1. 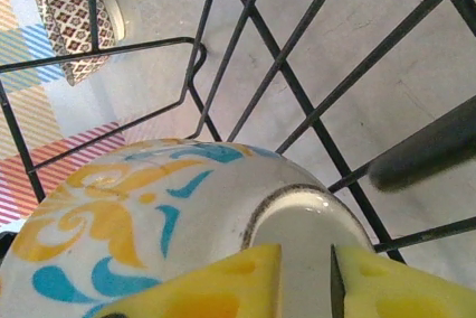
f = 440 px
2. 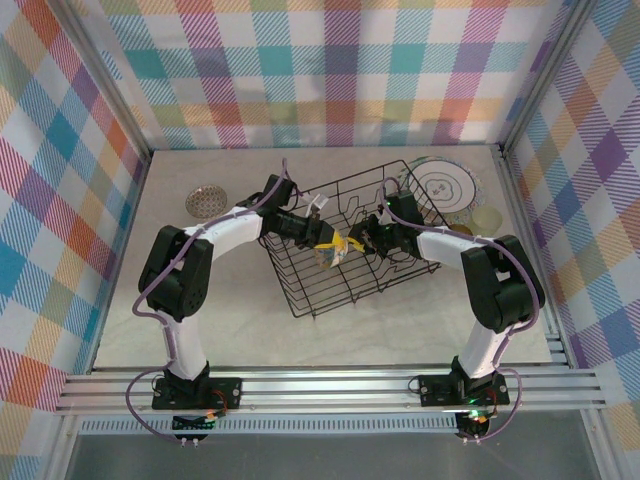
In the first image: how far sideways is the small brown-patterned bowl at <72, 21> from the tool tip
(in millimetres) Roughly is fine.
left: 203mm

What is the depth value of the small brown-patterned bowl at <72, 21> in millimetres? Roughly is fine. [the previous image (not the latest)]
approximately 382mm

